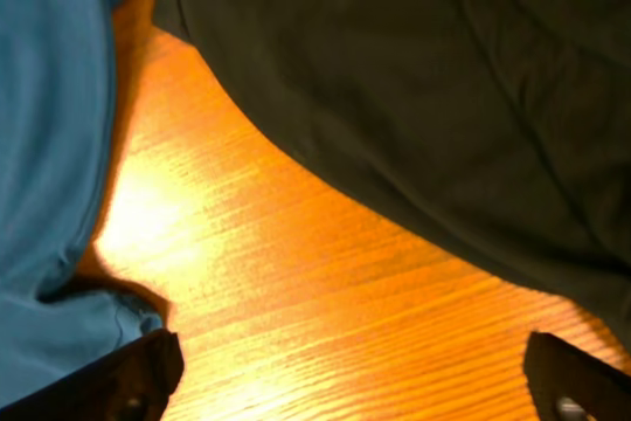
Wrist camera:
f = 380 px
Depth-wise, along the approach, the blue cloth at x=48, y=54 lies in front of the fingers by 20 centimetres.
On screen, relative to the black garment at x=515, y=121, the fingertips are lower.
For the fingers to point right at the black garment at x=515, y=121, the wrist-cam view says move up.
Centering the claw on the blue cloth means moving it 20 centimetres left and 6 centimetres up.
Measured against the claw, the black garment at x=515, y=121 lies right.
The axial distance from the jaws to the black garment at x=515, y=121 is 17 centimetres.
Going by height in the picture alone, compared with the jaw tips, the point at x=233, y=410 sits lower.
